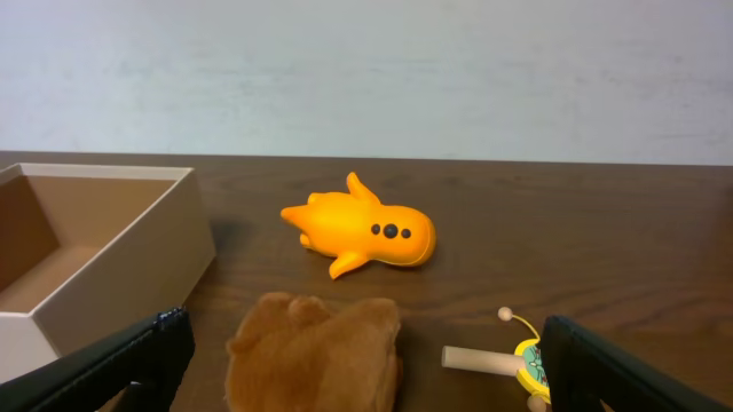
- Suppose both were swapped for identical balls at the same spots. Which ball would appear larger, the orange toy at (367, 229) or the brown plush at (315, 350)?
= the brown plush
- If the robot visits the small yellow wooden rattle at (511, 365) first and then the brown plush at (315, 350), which way does it travel between them, left or right?
= left
- For someone facing the camera, would it be right to tell them the small yellow wooden rattle at (511, 365) is on their right compared to the brown plush at (315, 350)?
= no
- Which of the brown plush at (315, 350) or the orange toy at (367, 229) could the wrist camera touch with a shorter straight move?
= the brown plush
